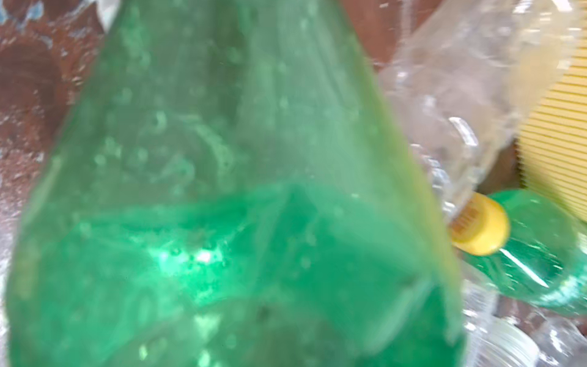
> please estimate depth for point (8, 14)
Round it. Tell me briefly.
Along the camera's viewing axis, point (8, 14) is 0.12 metres out.
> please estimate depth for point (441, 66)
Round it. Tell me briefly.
Along the camera's viewing axis, point (441, 66) is 0.18 metres out.
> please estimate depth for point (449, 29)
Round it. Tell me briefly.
Along the camera's viewing axis, point (449, 29) is 0.19 metres out.
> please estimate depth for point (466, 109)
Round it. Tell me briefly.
Along the camera's viewing axis, point (466, 109) is 0.17 metres out.
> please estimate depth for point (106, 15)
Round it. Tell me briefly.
Along the camera's viewing axis, point (106, 15) is 0.13 metres out.
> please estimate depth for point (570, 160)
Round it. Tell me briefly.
Along the camera's viewing axis, point (570, 160) is 0.29 metres out.
